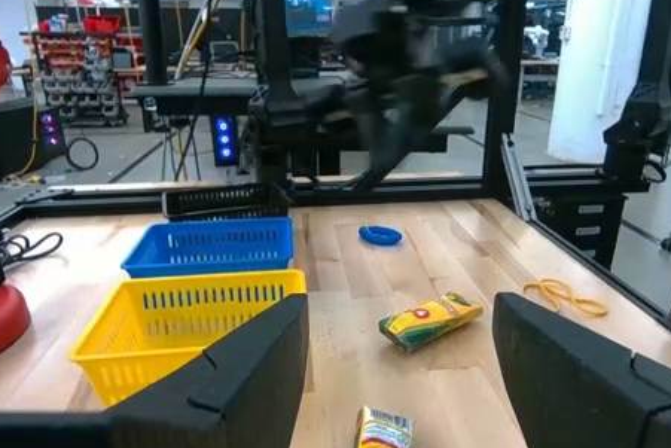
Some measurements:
How far the fingers are from the yellow packet at 384,429 (cm)? Round it. 20 centimetres
